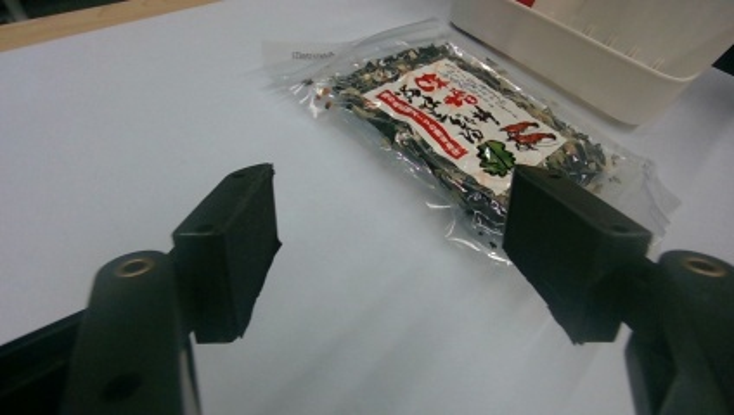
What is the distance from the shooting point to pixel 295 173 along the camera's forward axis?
0.232 meters

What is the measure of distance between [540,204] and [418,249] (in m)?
0.121

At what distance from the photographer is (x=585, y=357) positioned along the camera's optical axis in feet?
0.613

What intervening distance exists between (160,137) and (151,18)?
153mm

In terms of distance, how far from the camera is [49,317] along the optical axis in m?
0.161

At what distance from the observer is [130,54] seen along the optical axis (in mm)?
280

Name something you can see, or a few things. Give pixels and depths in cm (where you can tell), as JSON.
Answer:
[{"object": "clear bag", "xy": [468, 130]}, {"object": "bin", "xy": [598, 59], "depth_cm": 29.8}]

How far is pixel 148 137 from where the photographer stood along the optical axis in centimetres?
23.2

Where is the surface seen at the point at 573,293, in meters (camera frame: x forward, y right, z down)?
(0.083, 0.046, 0.019)

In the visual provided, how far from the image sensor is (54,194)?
198 millimetres

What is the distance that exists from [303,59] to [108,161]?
160 millimetres

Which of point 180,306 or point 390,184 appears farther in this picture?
point 390,184

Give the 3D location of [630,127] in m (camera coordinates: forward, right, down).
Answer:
(0.324, 0.230, -0.070)

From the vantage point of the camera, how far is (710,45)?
33.9 cm

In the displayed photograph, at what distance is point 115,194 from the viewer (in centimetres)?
20.4

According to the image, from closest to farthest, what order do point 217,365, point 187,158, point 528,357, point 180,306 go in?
point 180,306, point 217,365, point 528,357, point 187,158

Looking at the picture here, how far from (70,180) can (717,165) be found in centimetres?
46.7

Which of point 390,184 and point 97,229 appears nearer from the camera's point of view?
point 97,229
